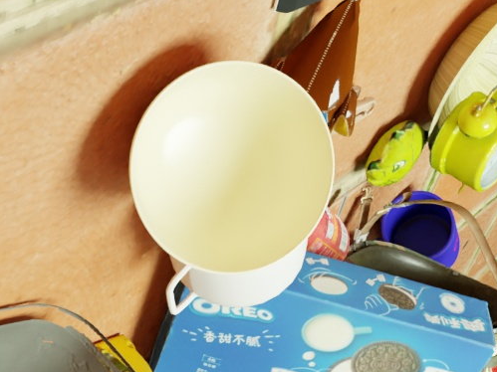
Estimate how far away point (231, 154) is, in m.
0.497
